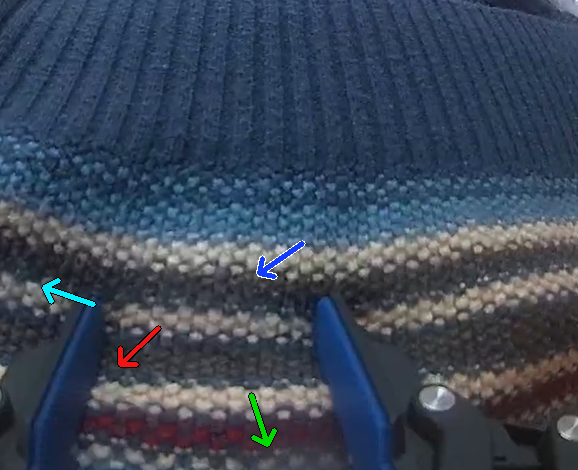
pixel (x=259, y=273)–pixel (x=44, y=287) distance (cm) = 5
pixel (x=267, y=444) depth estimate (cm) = 11
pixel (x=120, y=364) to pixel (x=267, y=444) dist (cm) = 4
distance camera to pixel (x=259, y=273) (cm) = 12
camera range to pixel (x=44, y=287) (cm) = 11
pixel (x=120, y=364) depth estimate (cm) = 11
